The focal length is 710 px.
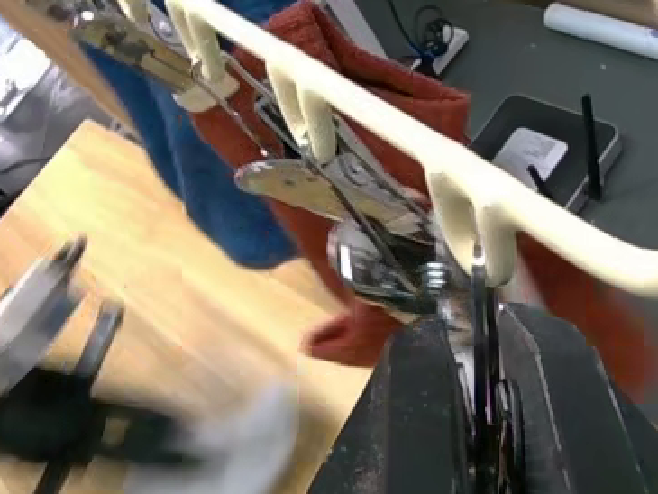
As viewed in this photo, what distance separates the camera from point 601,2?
1249mm

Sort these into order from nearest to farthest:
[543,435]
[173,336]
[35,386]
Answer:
[543,435]
[35,386]
[173,336]

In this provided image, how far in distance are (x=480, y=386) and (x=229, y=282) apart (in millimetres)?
413

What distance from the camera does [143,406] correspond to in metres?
0.395

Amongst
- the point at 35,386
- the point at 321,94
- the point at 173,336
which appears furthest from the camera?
the point at 173,336

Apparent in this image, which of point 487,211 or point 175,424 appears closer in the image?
point 487,211

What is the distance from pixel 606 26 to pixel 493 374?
1.313m

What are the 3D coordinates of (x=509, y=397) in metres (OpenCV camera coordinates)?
(0.020, 0.017, 0.078)

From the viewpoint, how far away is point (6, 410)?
13.43 inches

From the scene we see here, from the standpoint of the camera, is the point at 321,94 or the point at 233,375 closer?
the point at 321,94

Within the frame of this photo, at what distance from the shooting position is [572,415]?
6.6 cm

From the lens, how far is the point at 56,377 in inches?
14.19

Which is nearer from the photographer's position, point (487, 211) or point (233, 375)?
point (487, 211)

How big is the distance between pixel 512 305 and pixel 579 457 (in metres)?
0.025

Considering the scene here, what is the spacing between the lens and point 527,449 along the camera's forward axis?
0.234 ft

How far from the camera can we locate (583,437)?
6.4cm

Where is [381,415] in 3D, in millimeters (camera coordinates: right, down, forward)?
(5, 17, 70)

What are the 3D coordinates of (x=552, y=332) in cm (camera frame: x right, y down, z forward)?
(2.5, 1.0, 7.8)

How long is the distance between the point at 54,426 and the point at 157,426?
0.057 m

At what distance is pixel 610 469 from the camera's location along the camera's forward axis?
61 mm

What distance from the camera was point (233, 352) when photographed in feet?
1.470

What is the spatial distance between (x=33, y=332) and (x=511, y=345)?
300 mm
